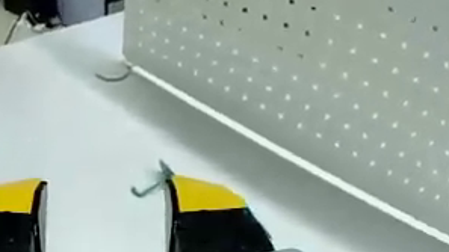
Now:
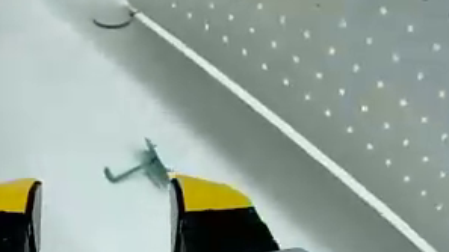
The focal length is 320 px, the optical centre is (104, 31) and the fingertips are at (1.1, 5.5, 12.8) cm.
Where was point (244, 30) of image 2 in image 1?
[230, 74]
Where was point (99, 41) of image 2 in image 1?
[104, 92]
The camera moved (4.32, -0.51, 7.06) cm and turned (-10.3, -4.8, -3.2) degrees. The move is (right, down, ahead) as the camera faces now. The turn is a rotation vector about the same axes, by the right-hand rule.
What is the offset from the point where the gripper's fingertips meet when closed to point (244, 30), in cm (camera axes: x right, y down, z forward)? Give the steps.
Same point in image 1: (230, 74)
Lens distortion: too large to triangulate
Depth by eye ≈ 28.3 cm
Right of the camera ≈ 13.2 cm
Down from the camera ≈ -0.1 cm
Offset = (right, down, depth) − fingertips = (13.2, -0.1, 28.3) − (1.1, 5.5, 12.8) = (12.1, -5.6, 15.5) cm
Would closing now pinch that exact spot? no
